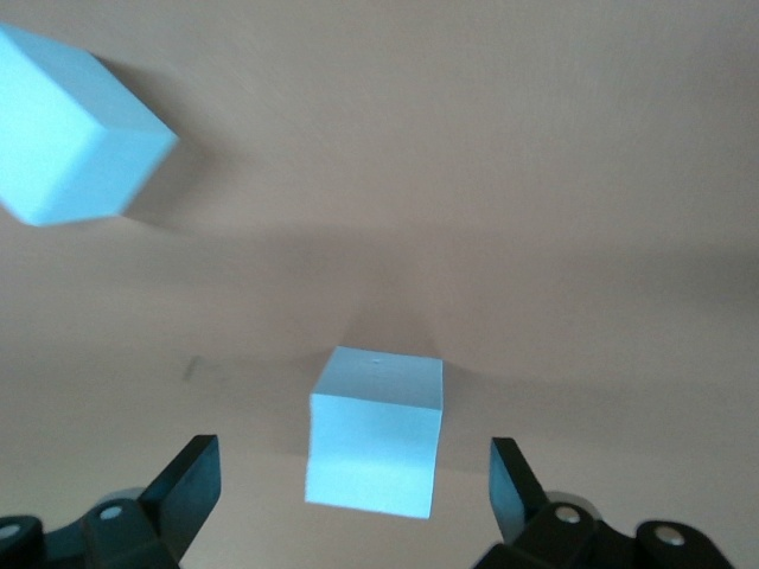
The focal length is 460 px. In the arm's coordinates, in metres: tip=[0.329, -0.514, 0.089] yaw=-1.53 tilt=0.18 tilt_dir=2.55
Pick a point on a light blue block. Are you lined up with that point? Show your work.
Light blue block: pixel (375, 428)
Spot straight below the gripper: (368, 413)
Error right in the picture ≈ 0.003 m
Error up in the picture ≈ -0.006 m
Picture right, in the arm's axes = (cos(yaw), sin(yaw)) = (cos(-1.53), sin(-1.53)) = (0.041, -0.999)
Picture up, in the arm's axes = (-sin(yaw), cos(yaw)) = (0.999, 0.041)
Move = error right × picture right + error up × picture up = 0.003 × (0.041, -0.999) + (-0.006) × (0.999, 0.041) = (-0.006, -0.003) m
Goal = tip + move = (0.329, -0.514) + (-0.006, -0.003) = (0.323, -0.517) m
Distance to move = √((-0.006)² + (-0.003)²) = 0.007 m
Lined up (within 0.02 m)? 0.007 < 0.02, so yes
